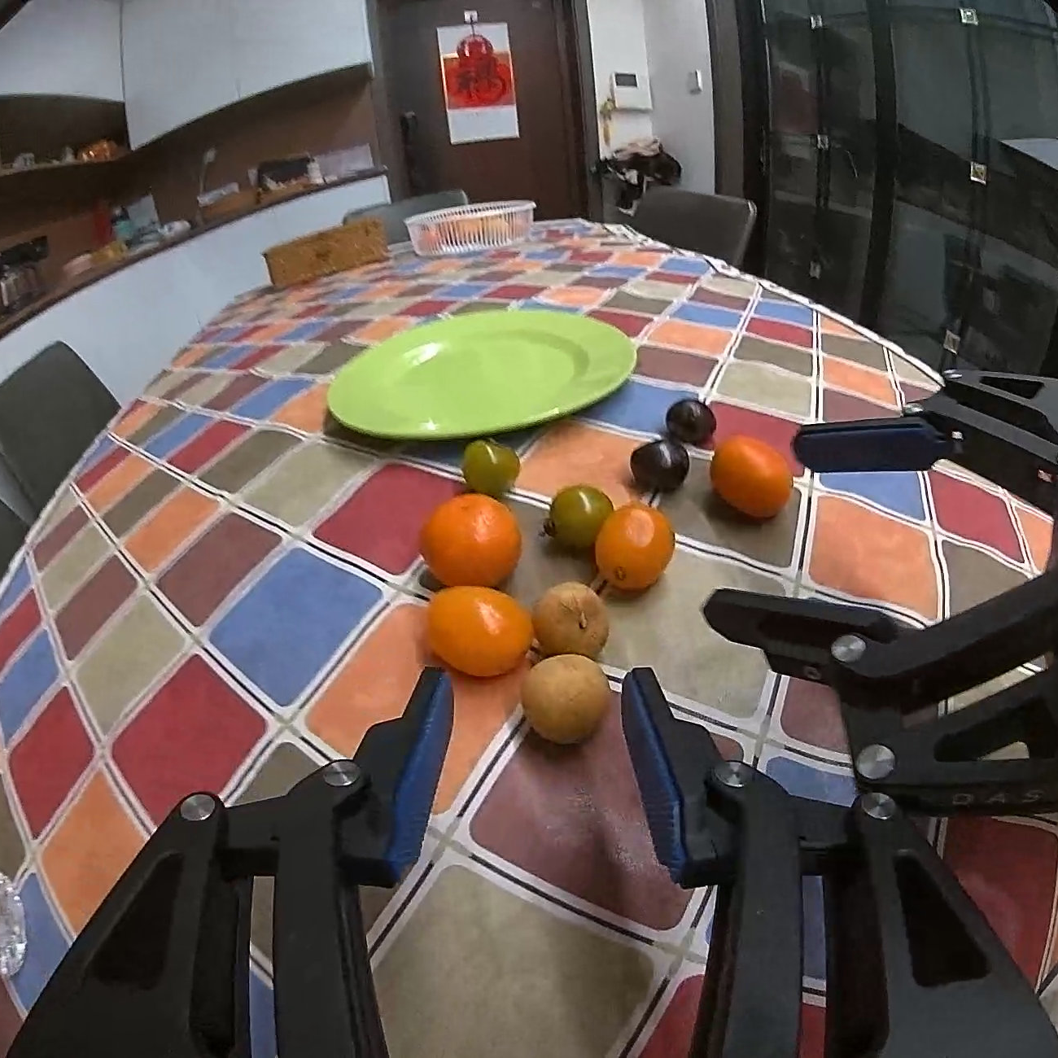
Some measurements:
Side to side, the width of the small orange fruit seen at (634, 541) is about 29 mm.
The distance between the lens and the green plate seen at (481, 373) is 347 mm.
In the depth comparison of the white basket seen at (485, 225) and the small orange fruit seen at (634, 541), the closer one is the small orange fruit.
